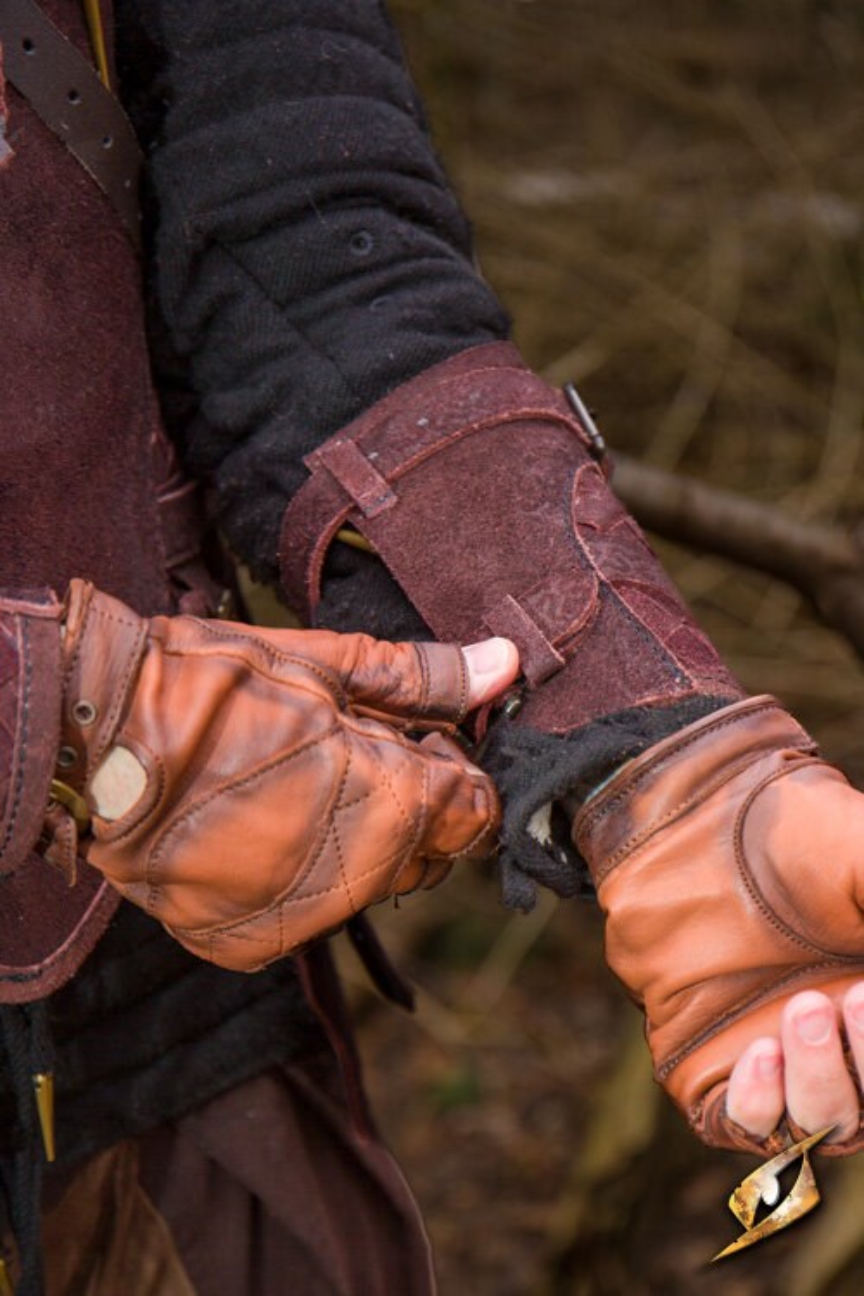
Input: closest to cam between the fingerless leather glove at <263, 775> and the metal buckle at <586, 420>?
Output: the fingerless leather glove
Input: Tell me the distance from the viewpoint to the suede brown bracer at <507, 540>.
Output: 78 centimeters
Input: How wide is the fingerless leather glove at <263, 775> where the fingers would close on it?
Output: 11 centimeters
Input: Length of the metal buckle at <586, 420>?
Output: 3 centimeters
